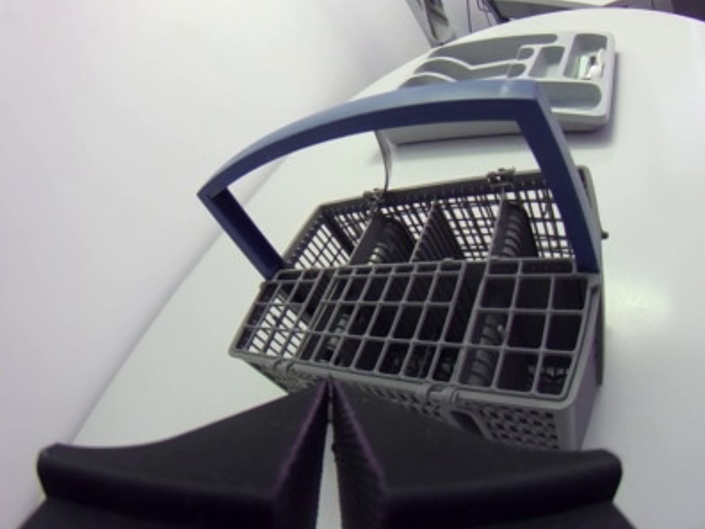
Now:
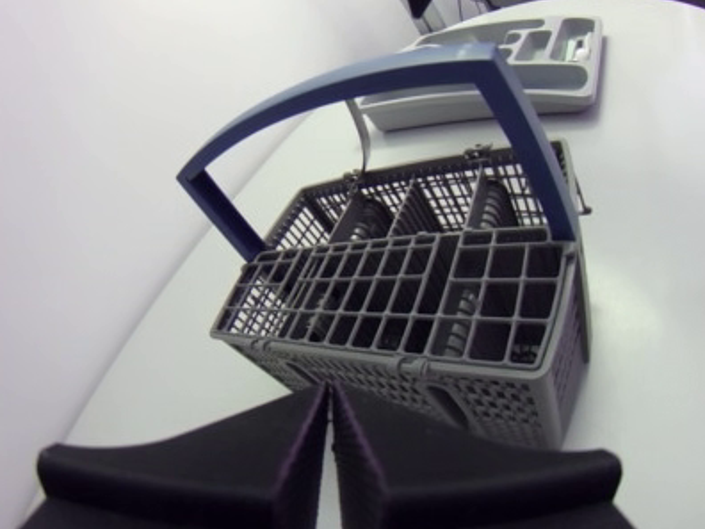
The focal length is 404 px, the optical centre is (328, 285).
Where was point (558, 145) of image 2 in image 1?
[581, 172]
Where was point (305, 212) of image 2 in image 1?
[323, 229]
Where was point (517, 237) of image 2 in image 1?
[542, 268]
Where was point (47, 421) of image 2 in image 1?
[52, 425]
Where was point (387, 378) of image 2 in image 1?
[410, 402]
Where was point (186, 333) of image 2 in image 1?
[194, 343]
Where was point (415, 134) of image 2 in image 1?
[430, 149]
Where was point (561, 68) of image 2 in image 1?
[575, 86]
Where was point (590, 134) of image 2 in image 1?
[604, 152]
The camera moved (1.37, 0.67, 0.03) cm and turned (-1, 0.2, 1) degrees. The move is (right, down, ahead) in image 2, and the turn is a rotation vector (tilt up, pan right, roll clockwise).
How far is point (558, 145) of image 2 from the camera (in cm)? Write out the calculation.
Same point in image 1: (581, 172)
Lens distortion: too large to triangulate
Estimated depth ≈ 19.6 cm
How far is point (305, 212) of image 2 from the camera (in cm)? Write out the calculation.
Same point in image 1: (323, 229)
Lens distortion: small
With the camera's turn undone = (323, 229) rotated by (1, -0.2, -1) degrees = (321, 222)
Disparity in x = 321 - 305 = 16 px
Pixels from centre = 321 - 328 = -7 px
Depth = (focal length * move right - pixels from centre * move ahead) / disparity = (404 * 1.37 - (-7) * 0.03) / 16 = (553.48 - (-0.21)) / 16 = 553.69 / 16 = 34.6 cm
